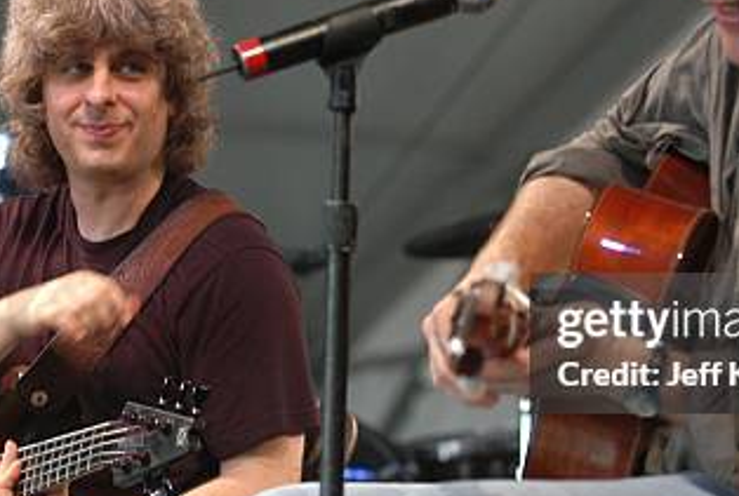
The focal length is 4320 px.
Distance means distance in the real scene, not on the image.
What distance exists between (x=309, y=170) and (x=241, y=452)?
8.84m

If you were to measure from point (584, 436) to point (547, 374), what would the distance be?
0.23 meters

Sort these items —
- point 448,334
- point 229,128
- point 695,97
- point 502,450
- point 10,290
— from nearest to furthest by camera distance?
point 448,334 < point 695,97 < point 10,290 < point 502,450 < point 229,128

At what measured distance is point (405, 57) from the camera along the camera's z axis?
1480 centimetres

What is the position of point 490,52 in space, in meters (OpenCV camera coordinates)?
(0.42, -0.67, 14.85)

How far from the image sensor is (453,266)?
1580 centimetres

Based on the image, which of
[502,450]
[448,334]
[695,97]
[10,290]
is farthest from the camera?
[502,450]

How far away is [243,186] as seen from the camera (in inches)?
588

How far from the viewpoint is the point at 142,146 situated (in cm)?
679

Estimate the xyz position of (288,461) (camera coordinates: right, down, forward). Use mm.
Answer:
(-119, 315, 6354)

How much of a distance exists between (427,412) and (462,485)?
36.1ft

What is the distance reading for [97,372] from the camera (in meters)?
6.49

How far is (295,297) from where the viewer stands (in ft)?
21.7

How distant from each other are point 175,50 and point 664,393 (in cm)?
225

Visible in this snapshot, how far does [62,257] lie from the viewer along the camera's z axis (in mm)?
6895

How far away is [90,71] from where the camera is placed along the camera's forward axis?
6.86m

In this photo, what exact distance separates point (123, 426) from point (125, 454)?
7 cm

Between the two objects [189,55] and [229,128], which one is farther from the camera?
[229,128]

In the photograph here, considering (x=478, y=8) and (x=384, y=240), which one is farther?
(x=384, y=240)

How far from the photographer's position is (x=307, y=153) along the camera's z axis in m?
15.1

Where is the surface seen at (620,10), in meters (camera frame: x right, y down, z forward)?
(0.85, -0.80, 14.60)

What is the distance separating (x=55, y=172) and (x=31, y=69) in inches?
11.6
